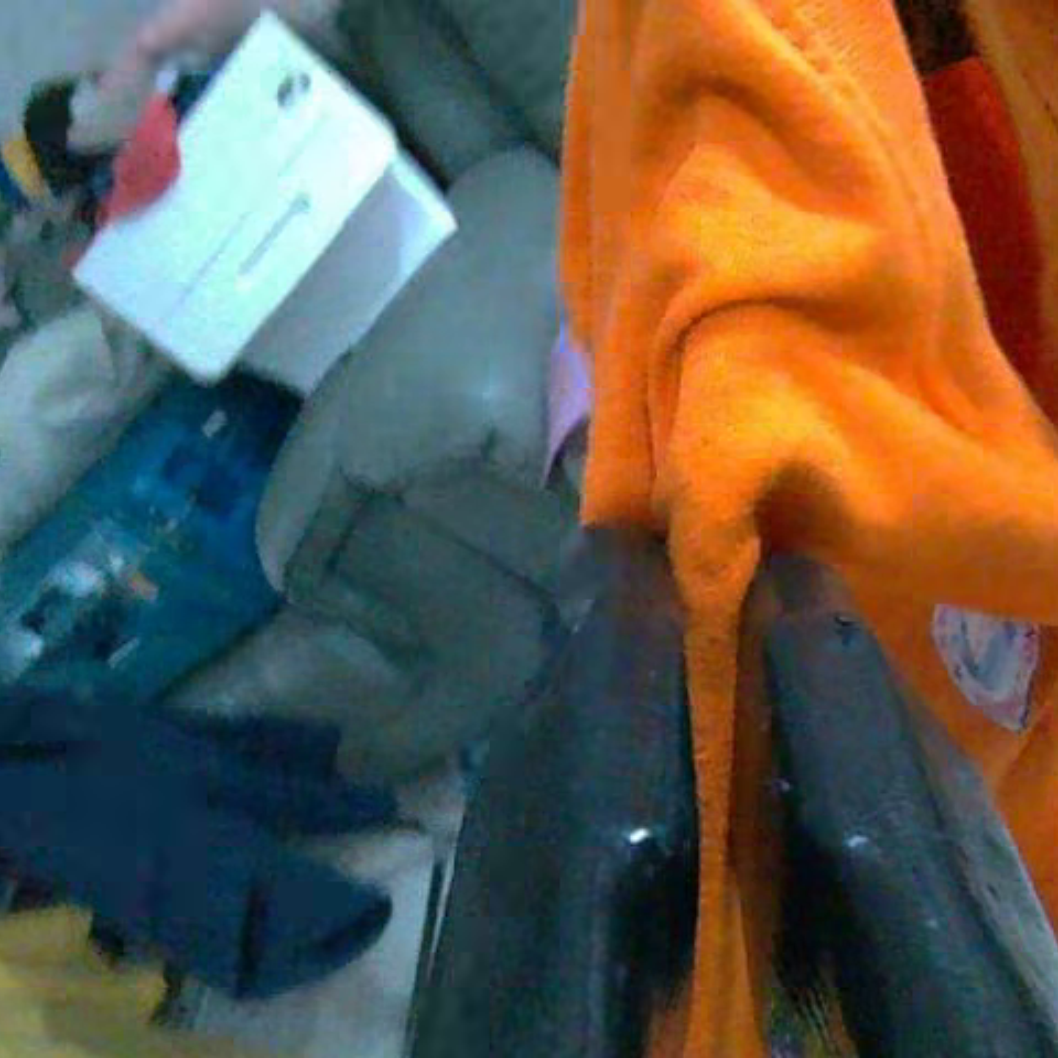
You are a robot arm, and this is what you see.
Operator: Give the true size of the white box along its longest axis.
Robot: 34.4 centimeters.
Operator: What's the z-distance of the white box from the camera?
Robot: 93.6 centimeters.
